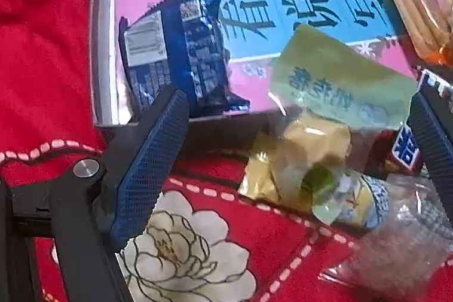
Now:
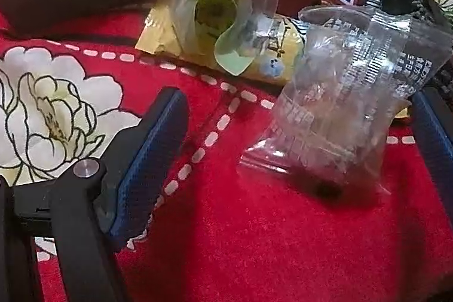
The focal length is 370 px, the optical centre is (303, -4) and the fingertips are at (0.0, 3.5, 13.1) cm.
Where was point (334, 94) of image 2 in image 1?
[407, 247]
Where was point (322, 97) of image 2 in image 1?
[398, 248]
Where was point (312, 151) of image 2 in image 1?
[382, 279]
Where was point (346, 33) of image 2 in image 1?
[422, 208]
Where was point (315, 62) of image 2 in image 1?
[395, 224]
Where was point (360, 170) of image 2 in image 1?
[412, 292]
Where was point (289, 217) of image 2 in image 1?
out of view
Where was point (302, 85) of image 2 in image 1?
[383, 238]
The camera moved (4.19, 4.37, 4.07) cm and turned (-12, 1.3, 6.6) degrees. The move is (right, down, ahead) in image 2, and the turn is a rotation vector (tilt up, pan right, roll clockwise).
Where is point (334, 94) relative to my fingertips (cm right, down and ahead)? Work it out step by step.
Match in image 1: (407, 247)
Lens distortion: too large to triangulate
Estimated depth: about 11.5 cm
Right of the camera = (x - centre x) * depth / focal length = (334 - 303) * 11.5 / 370 = 1.0 cm
Down from the camera = (y - centre y) * depth / focal length = (94 - (-4)) * 11.5 / 370 = 3.0 cm
From the fingertips = (right, down, depth) - fingertips = (1.0, 3.0, 11.5) - (0.0, 3.5, 13.1) = (1.0, -0.5, -1.6) cm
Between the fingers? yes
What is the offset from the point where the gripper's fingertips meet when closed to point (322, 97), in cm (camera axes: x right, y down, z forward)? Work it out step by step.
Match in image 1: (398, 248)
Lens distortion: too large to triangulate
Estimated depth: about 11.6 cm
Right of the camera = (x - centre x) * depth / focal length = (322 - 303) * 11.6 / 370 = 0.6 cm
Down from the camera = (y - centre y) * depth / focal length = (97 - (-4)) * 11.6 / 370 = 3.2 cm
From the fingertips = (right, down, depth) - fingertips = (0.6, 3.2, 11.6) - (0.0, 3.5, 13.1) = (0.6, -0.3, -1.5) cm
Between the fingers? yes
